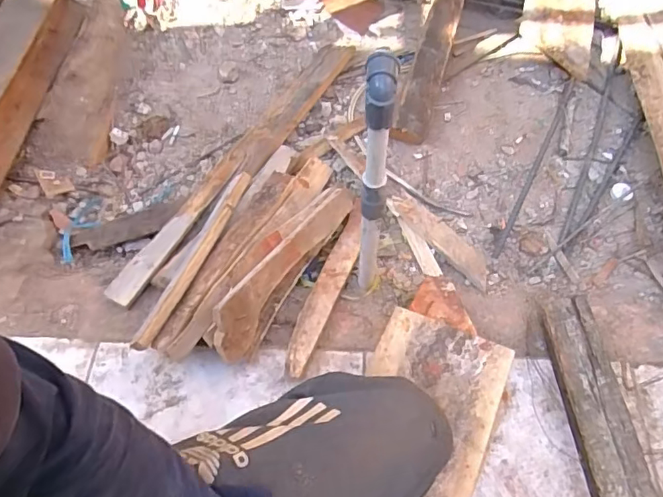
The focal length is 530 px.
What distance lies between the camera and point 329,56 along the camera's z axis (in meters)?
1.15

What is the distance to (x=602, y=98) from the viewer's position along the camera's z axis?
109.3 cm

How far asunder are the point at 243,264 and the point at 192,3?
0.85 m

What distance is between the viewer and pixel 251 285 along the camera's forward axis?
77.6cm

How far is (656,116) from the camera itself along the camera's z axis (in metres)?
0.97

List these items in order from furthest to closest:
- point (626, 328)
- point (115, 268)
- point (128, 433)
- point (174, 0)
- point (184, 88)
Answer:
point (174, 0)
point (184, 88)
point (115, 268)
point (626, 328)
point (128, 433)

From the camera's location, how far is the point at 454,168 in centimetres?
103.6

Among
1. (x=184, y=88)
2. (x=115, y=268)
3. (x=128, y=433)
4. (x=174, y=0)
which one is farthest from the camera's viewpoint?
(x=174, y=0)

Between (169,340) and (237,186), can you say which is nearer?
(169,340)

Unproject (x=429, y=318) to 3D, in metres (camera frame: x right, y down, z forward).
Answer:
(0.147, 0.103, 0.785)

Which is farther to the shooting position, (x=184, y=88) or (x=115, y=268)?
(x=184, y=88)

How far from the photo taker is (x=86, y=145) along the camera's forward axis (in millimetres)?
1094

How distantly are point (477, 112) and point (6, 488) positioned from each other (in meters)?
1.02

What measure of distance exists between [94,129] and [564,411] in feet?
3.32

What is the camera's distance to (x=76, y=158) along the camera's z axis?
3.579ft

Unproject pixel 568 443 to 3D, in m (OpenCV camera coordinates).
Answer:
(0.334, 0.274, 0.740)

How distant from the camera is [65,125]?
1.07m

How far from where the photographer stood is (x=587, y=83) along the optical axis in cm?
110.0

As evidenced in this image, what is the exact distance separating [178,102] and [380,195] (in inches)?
27.68

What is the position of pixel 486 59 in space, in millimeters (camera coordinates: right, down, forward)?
(353, -431, 1171)

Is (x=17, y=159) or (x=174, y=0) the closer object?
(x=17, y=159)

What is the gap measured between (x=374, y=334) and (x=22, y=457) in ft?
1.82

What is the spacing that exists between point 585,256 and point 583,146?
258 millimetres
